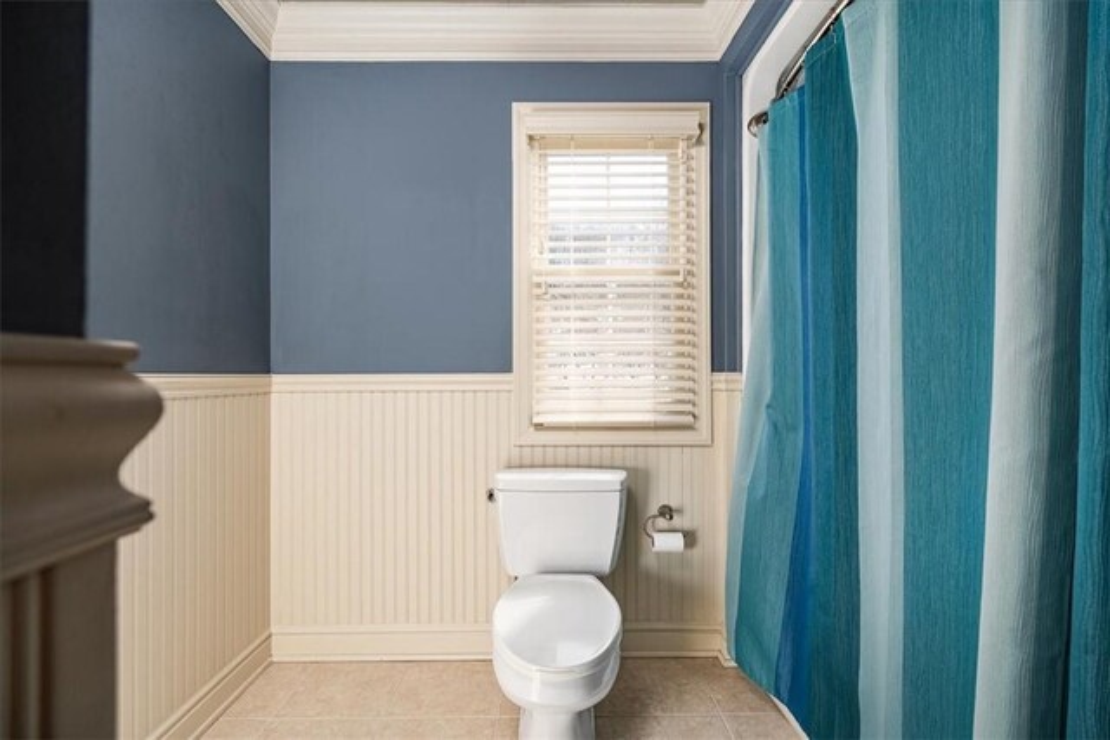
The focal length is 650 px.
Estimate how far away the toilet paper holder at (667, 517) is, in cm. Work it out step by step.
Edges: (643, 521), (678, 512)
Actual span ≈ 13.4 cm
Apparent span = √((678 − 643)² + (521 − 512)²) = 36 px
Distance from the camera = focal length × actual span ÷ apparent span = 650 × 13.4 ÷ 36 = 241.9 cm
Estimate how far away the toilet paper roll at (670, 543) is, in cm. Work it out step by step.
Edges: (652, 542), (685, 542)
Actual span ≈ 11.7 cm
Apparent span = 685 − 652 = 33 px
Distance from the camera = focal length × actual span ÷ apparent span = 650 × 11.7 ÷ 33 = 230.5 cm
